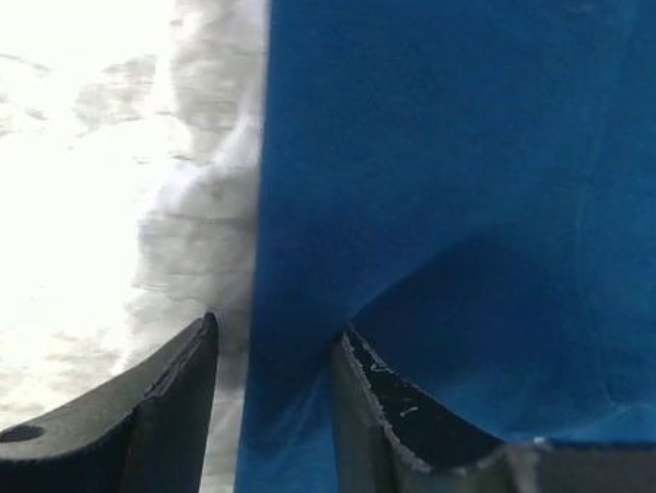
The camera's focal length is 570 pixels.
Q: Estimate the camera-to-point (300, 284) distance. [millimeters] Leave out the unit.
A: 143
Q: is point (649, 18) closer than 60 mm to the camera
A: No
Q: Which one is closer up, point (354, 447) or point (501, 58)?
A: point (354, 447)
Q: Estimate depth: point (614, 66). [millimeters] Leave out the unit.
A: 133
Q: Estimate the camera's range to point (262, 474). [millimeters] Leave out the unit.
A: 162
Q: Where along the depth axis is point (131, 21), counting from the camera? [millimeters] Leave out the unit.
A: 122
